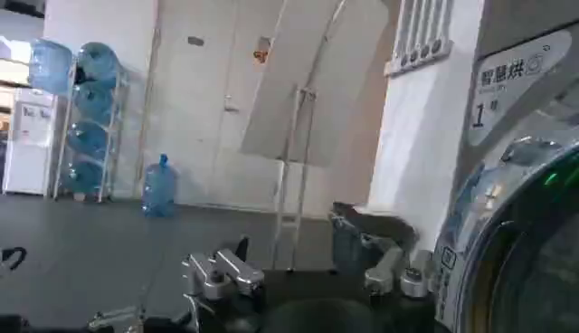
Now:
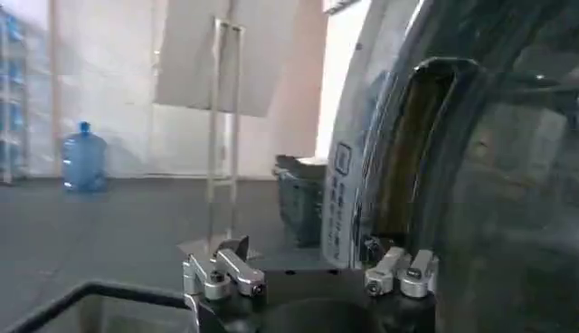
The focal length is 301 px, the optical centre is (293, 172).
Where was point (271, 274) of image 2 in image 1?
on the gripper
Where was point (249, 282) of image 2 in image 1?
on the gripper
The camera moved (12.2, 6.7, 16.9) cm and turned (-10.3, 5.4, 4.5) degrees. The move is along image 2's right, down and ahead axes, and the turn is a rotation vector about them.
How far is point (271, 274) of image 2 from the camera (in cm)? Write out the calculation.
In image 1: it moves with the camera, so can't triangulate
Estimated depth ≈ 13.9 cm
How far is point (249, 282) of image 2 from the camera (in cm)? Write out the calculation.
In image 1: it moves with the camera, so can't triangulate
Estimated depth ≈ 11.7 cm
